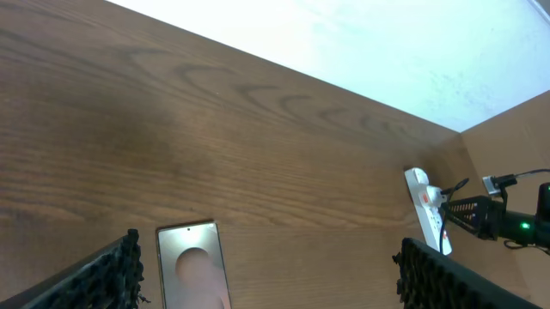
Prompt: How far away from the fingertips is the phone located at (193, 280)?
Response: About 291 mm straight-line.

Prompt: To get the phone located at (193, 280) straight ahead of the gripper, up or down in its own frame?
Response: The gripper should go down.

